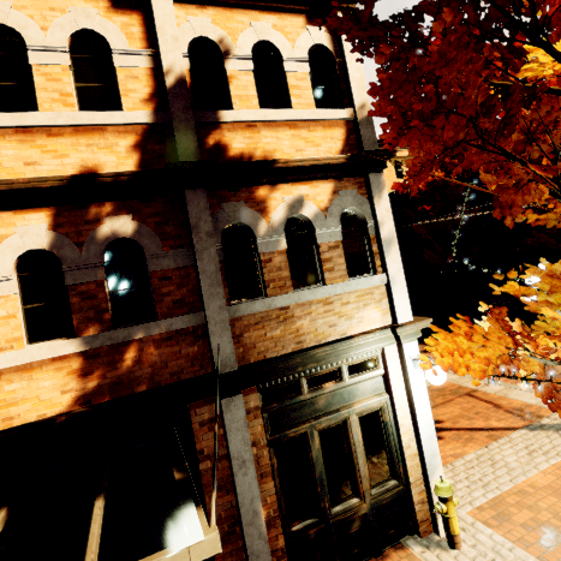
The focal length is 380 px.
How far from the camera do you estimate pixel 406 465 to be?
6.41 m

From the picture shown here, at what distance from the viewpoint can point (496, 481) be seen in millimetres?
7466

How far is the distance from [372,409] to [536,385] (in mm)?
3315

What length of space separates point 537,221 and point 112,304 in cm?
541

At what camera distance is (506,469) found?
7.76m

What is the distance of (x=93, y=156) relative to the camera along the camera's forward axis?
16.0 feet

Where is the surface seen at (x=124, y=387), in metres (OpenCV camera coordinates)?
(-1.98, 1.34, 5.02)

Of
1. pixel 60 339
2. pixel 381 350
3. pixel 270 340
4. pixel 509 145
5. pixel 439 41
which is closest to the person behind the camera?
pixel 509 145

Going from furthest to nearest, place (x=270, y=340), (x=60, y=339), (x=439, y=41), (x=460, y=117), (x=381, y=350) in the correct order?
1. (x=381, y=350)
2. (x=270, y=340)
3. (x=60, y=339)
4. (x=439, y=41)
5. (x=460, y=117)

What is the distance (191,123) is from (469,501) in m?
7.80

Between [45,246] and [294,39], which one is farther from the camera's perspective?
[294,39]

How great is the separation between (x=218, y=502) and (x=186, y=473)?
6.57 feet

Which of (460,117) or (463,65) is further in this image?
(460,117)

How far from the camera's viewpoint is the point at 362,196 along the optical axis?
6298mm

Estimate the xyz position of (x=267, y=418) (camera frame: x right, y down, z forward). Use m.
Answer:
(-0.19, 1.99, 5.78)

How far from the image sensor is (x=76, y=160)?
4797 mm

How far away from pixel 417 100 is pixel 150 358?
14.1 feet

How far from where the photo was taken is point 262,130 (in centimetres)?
572

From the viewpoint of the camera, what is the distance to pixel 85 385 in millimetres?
4867

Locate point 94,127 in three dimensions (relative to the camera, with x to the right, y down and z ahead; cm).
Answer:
(-242, -200, 488)

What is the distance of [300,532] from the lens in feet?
19.3

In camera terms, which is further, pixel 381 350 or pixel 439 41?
pixel 381 350

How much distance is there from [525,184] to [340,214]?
117 inches
